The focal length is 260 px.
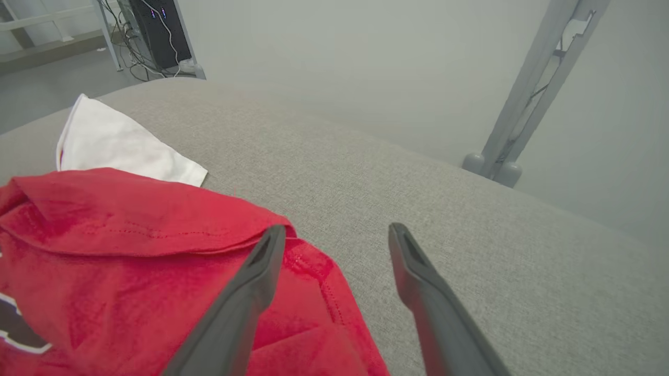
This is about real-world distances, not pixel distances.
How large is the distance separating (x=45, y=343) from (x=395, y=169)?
0.964 ft

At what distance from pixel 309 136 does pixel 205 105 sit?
187 millimetres

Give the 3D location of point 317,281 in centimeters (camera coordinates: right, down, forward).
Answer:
(-0.9, 4.5, 16.0)

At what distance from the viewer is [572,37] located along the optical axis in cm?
36.5

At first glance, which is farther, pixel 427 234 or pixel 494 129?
pixel 494 129

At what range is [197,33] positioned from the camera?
2.744ft

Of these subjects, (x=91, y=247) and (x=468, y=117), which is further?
(x=468, y=117)

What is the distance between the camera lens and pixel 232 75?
862 mm

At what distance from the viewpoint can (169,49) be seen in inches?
60.88

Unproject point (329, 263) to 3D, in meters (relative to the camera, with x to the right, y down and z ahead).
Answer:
(-0.002, 0.036, 0.169)

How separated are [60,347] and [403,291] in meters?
0.152

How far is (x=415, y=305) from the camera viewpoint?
79 millimetres

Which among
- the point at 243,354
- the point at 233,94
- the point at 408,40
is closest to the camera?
the point at 243,354

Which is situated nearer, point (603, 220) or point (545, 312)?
point (545, 312)

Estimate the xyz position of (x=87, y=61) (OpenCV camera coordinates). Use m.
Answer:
(-1.821, -1.103, 1.843)

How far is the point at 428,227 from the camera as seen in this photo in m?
0.223

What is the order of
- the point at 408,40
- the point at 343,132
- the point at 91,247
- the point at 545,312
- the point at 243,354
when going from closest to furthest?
the point at 243,354, the point at 91,247, the point at 545,312, the point at 343,132, the point at 408,40

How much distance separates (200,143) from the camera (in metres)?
0.308

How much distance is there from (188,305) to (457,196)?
245mm

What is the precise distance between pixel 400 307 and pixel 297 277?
0.072m

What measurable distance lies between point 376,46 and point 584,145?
43.3 centimetres

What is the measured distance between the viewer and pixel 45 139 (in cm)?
32.7

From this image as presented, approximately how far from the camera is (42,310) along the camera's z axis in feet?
0.372
